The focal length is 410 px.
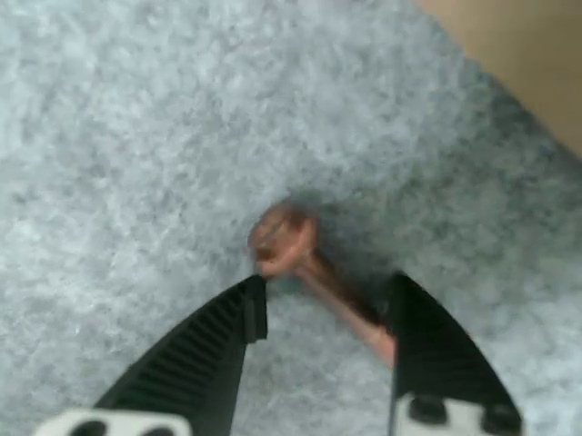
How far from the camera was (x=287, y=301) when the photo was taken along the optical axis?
0.13 meters

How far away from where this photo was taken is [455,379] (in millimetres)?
81

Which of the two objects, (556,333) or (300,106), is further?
(556,333)

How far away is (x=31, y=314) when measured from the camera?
0.421 feet

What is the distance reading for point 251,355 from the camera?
13.6cm

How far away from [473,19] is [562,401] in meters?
0.13

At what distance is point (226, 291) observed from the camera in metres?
0.12

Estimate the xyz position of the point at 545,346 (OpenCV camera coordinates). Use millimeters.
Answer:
(83, 42, 134)

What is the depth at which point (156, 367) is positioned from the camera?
87 millimetres

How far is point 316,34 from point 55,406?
151 mm

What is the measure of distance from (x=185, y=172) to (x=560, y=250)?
107 mm

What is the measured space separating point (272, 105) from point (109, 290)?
74 mm

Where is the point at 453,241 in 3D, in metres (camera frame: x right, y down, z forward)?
(0.046, 0.006, 0.117)

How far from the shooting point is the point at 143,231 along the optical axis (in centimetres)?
11.5

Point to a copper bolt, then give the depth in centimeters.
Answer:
(283, 241), 10.2 centimeters

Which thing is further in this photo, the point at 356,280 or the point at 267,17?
the point at 356,280

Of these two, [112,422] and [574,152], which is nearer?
[112,422]

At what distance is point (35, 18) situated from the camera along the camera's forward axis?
0.301 feet
